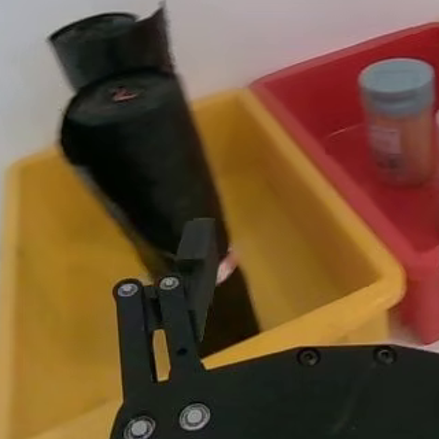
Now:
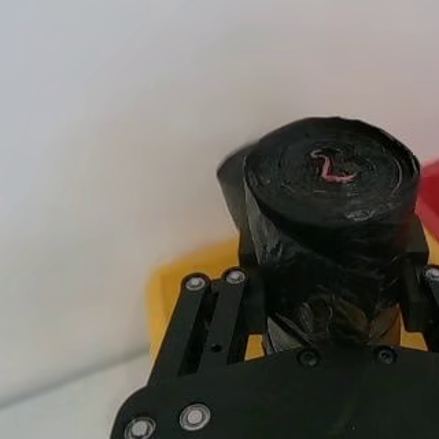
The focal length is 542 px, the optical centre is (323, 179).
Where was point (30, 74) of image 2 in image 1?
out of view
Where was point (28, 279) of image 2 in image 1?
out of view
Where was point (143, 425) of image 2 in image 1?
on the gripper
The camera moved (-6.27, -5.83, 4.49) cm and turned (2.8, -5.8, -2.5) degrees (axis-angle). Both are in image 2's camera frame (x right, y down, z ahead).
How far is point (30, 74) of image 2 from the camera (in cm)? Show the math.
In image 1: out of view, so can't triangulate
Estimated depth ≈ 28.8 cm
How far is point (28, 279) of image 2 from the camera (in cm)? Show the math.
In image 1: out of view, so can't triangulate
Estimated depth ≈ 34.8 cm
